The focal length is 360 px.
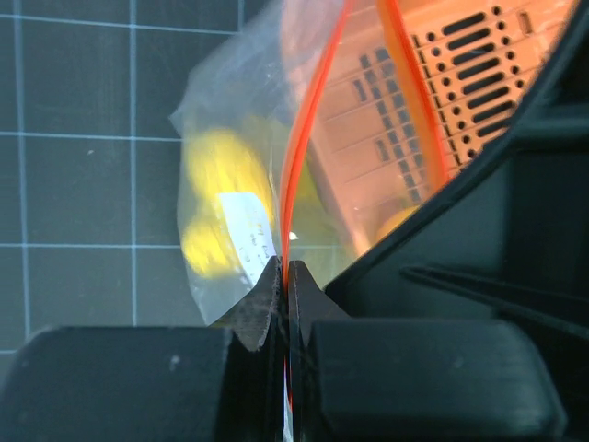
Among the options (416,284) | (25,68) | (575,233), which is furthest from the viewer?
(25,68)

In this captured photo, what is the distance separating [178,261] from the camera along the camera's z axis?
37.1 centimetres

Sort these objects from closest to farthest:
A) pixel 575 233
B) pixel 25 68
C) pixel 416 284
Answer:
pixel 575 233 < pixel 416 284 < pixel 25 68

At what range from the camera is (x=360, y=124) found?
0.361m

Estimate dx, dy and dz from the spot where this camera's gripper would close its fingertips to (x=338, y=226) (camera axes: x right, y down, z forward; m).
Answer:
(0.048, -0.015, 0.225)

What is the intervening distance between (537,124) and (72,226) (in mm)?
393

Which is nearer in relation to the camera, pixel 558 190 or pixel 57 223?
pixel 558 190

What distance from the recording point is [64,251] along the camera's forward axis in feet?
1.170

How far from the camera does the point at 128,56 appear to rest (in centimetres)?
34.8

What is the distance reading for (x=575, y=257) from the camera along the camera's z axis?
0.075 meters

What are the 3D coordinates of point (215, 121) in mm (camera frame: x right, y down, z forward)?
(-83, -107, 379)

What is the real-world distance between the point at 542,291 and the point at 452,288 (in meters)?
0.019

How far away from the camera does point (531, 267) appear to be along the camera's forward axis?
8.1 cm

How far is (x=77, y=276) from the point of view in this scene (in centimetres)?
36.0

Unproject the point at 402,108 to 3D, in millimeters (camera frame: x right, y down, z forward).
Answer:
(109, -117, 366)

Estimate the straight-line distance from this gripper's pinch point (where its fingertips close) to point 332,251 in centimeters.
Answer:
24.3

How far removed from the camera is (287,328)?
0.087 meters

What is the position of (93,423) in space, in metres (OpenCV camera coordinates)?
(-0.016, 0.016, 0.029)

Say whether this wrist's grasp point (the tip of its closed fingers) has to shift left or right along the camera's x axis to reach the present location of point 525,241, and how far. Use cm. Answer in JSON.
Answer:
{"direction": "right", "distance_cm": 5.5}

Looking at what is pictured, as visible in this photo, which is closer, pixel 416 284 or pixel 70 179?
pixel 416 284

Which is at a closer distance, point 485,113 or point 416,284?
point 416,284

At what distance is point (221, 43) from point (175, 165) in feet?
0.424

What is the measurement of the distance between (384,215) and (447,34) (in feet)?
0.649

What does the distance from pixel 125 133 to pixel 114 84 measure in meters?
0.048

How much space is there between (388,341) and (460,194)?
0.065 metres

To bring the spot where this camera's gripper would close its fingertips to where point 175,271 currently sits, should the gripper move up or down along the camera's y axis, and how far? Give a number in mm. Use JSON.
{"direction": "down", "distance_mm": 31}

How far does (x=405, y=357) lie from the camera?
0.032 meters
